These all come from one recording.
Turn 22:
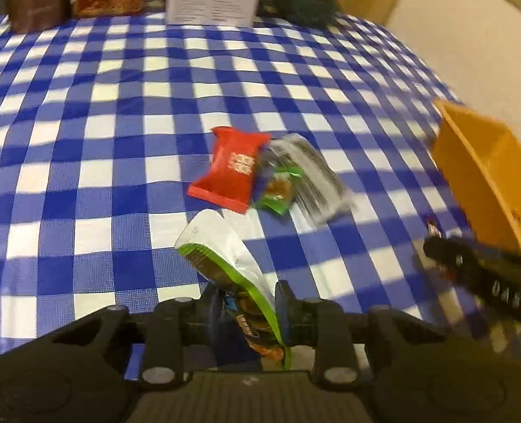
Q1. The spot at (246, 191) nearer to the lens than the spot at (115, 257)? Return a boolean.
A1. False

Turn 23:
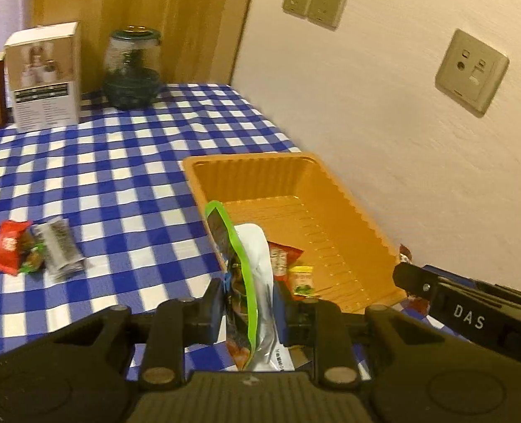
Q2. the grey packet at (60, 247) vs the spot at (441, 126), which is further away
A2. The spot at (441, 126).

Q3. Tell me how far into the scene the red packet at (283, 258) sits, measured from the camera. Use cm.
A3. I'd estimate 35.5cm.

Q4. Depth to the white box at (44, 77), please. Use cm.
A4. It's 41.8cm away.

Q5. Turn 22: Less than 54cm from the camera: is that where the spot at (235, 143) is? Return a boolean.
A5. True

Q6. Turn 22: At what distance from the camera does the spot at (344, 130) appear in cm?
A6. Roughly 33.4cm from the viewpoint.

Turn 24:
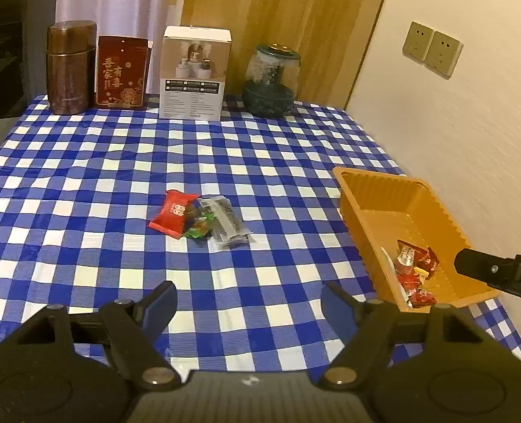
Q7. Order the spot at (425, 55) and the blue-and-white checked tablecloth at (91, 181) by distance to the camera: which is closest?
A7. the blue-and-white checked tablecloth at (91, 181)

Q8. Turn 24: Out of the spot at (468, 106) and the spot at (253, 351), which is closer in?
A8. The spot at (253, 351) is nearer.

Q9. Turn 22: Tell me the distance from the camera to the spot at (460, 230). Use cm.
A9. Around 29.3cm.

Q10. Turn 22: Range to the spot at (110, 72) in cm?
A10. It's roughly 29.7cm from the lens.

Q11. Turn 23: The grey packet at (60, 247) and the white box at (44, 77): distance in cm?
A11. About 34.4cm apart.

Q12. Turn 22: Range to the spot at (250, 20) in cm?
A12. Approximately 42.4cm.

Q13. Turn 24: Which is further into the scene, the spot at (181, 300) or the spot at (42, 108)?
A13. The spot at (42, 108), I'd say.

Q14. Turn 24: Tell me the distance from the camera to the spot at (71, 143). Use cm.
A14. The spot at (71, 143) sits about 49.2cm away.

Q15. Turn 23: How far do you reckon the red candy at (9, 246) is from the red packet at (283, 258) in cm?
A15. About 33.1cm, straight-line.

